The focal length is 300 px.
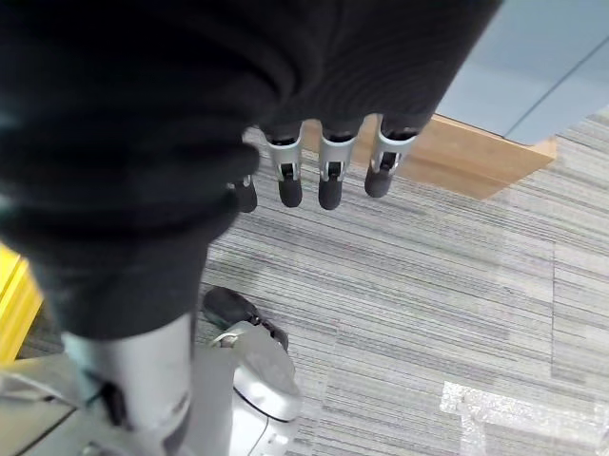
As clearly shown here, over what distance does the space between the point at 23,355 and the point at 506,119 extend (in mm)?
791

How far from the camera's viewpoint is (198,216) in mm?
69

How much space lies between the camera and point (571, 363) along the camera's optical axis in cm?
62.7

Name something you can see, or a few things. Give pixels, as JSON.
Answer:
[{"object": "carpet floor", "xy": [457, 313]}]

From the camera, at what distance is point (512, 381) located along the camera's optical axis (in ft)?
1.975

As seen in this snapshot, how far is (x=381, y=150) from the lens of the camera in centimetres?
14.6

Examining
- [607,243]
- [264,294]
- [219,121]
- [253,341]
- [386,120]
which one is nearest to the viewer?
[219,121]

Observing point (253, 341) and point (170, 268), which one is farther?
point (253, 341)

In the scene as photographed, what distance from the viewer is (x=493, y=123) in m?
0.443

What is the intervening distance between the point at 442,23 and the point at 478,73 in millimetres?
414

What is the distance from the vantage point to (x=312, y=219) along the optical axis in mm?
633

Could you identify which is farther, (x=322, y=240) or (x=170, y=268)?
(x=322, y=240)

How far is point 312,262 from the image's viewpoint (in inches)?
24.09

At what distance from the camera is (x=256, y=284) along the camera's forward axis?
1.926 ft

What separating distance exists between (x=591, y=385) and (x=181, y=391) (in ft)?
2.887

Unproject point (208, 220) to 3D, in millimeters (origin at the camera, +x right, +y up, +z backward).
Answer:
(-19, 5, -71)

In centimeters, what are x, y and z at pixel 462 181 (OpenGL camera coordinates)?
(37.5, 13.2, -65.4)

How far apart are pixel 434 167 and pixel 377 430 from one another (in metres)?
0.527
